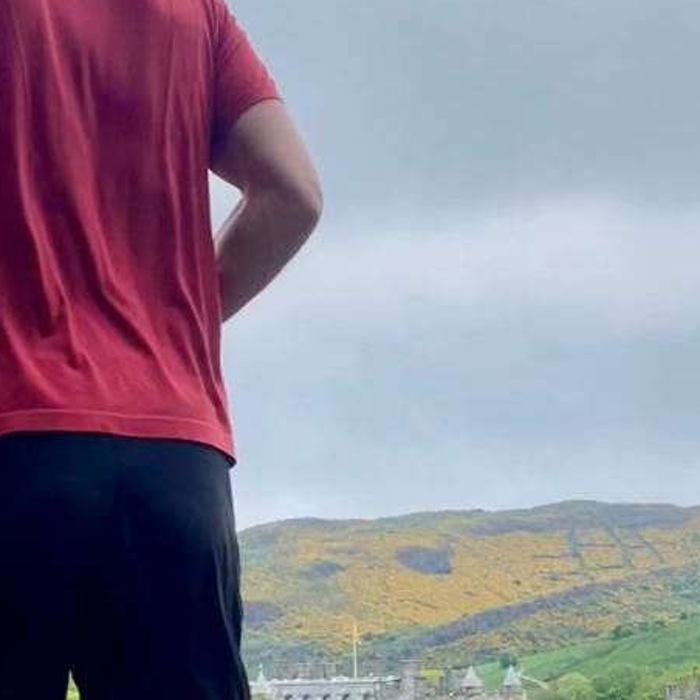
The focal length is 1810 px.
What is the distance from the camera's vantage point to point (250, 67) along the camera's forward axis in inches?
102

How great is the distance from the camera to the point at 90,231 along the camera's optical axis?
229cm

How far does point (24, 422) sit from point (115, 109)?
1.45 feet

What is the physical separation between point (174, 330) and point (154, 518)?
0.28 metres

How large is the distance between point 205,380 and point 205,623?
0.33 meters

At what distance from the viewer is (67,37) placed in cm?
233

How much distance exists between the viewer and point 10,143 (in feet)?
7.44

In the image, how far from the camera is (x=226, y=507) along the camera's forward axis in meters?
2.28

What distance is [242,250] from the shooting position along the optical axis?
8.57 feet

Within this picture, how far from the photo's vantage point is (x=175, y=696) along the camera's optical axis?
219 cm

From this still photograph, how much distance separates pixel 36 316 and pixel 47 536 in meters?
0.27

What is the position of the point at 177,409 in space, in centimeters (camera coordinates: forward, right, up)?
(227, -21, -8)

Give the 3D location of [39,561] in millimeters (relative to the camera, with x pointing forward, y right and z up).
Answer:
(2139, -360, -247)

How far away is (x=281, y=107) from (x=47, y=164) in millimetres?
460

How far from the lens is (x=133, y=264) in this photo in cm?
233

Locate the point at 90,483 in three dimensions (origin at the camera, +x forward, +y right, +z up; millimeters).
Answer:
(2167, -304, -159)

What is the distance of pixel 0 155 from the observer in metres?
2.27
